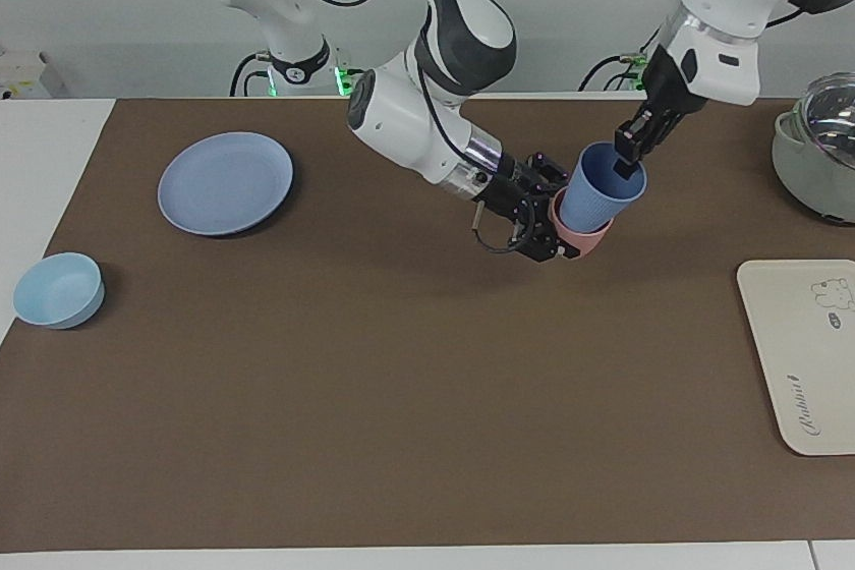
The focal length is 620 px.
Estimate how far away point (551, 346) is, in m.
0.943
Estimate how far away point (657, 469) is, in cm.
84.2
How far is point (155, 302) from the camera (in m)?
0.968
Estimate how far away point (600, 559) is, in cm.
77.5
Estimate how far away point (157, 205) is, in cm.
106.4
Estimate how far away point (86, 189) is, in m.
1.091
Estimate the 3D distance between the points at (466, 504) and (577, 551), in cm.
15.0
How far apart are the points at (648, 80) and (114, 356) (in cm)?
84.5
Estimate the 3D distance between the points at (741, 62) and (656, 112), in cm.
10.4
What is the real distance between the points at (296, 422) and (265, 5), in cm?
73.1
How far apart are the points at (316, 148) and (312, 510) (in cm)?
63.1
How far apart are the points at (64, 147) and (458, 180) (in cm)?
85.5
